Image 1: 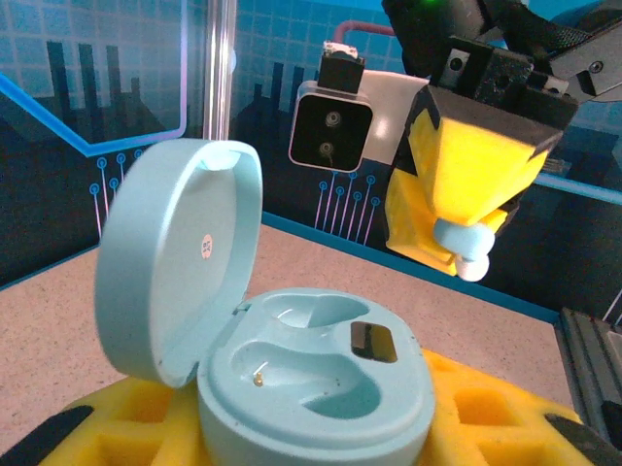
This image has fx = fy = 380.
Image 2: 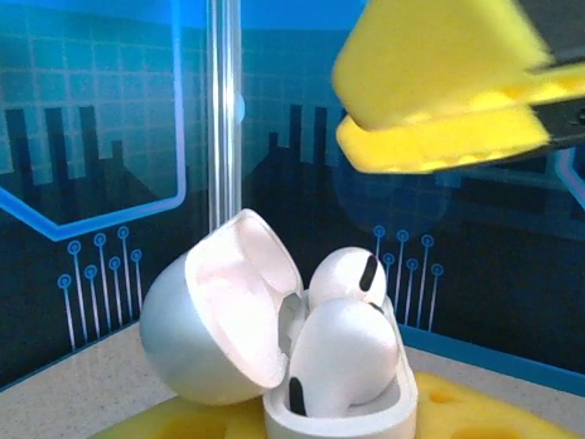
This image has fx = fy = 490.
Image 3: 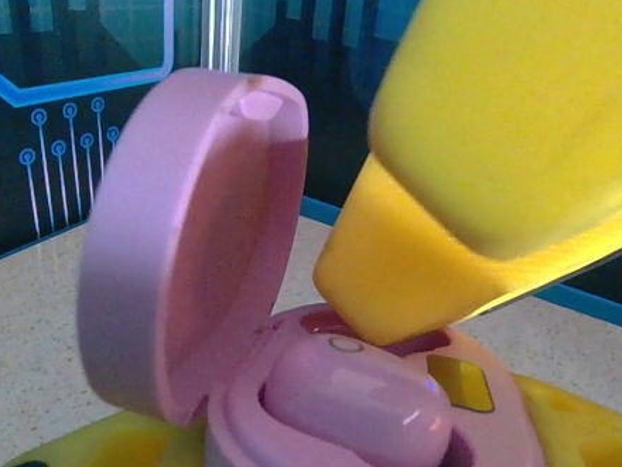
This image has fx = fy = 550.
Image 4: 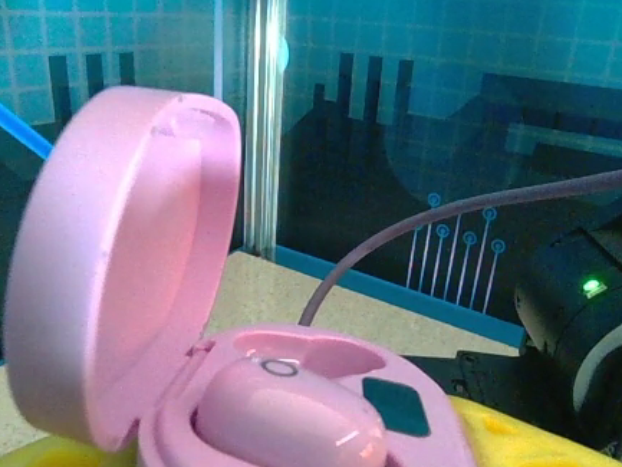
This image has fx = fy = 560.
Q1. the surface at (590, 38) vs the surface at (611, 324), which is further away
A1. the surface at (590, 38)

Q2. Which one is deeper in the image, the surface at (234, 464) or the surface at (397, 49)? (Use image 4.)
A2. the surface at (397, 49)

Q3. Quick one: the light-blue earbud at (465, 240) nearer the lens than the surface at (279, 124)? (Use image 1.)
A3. yep

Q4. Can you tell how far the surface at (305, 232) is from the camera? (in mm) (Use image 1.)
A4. 796 mm

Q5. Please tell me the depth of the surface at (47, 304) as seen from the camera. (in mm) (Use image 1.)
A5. 475 mm

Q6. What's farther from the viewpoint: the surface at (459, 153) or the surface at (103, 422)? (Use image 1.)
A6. the surface at (459, 153)

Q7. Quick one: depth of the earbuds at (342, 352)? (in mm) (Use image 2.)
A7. 64 mm

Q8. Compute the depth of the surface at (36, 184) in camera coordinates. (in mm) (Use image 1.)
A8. 512 mm

